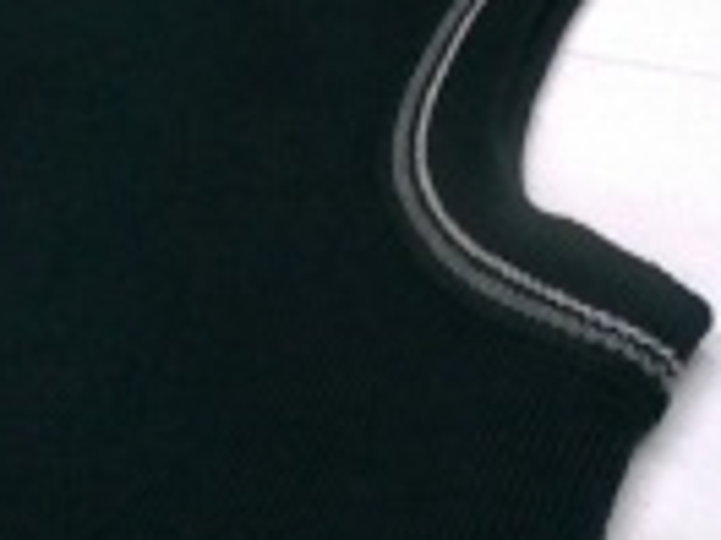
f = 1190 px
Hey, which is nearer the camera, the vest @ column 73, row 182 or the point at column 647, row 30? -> the vest @ column 73, row 182
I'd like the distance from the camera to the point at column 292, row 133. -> around 9.8 inches
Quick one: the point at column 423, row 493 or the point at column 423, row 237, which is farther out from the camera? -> the point at column 423, row 237
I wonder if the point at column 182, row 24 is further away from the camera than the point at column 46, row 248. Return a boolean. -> true
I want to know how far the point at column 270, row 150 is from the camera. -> around 9.6 inches
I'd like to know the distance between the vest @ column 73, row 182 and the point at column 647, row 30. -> around 5.9 inches
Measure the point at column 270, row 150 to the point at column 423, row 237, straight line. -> around 1.7 inches
